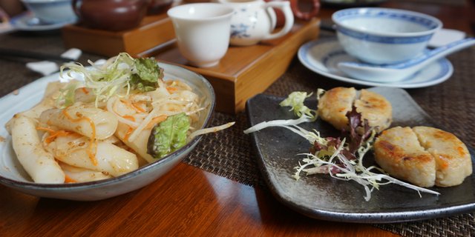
Question: What size is the white saucer at [335, 53] along its longest edge? In mm, please. Reply in plain English.
Answer: Somewhere around 154 mm.

Question: Width across the white teacup, please. In mm, please. Reply in plain English.
Answer: Just about 56 mm.

Question: From the image, estimate how long the white ceramic bowl at [384, 33] really is. In mm, please. Reply in plain English.
Answer: Maybe 102 mm.

Question: How far is the white teacup at [202, 32] located from the golden browned bun at [423, 156]? In mm, please. Reply in plain English.
Answer: It's about 197 mm.

Question: Report the longest visible dimension of the golden browned bun at [423, 156]. In mm, please. Reply in plain English.
Answer: About 64 mm.

Question: Please compare the white saucer at [335, 53] and the white teacup and say which is nearer to the camera. Reply in plain English.
Answer: It's the white teacup.

Question: i need the depth for the frisée garnish at [336, 148]
In mm, please. Reply in plain English.
Answer: It's 278 mm away.

